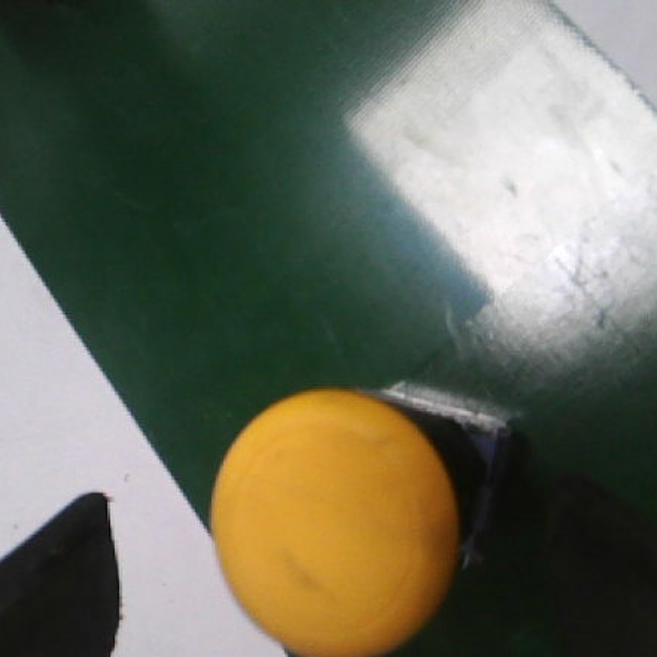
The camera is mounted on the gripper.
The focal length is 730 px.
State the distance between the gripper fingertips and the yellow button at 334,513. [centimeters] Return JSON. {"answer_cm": 1.8}
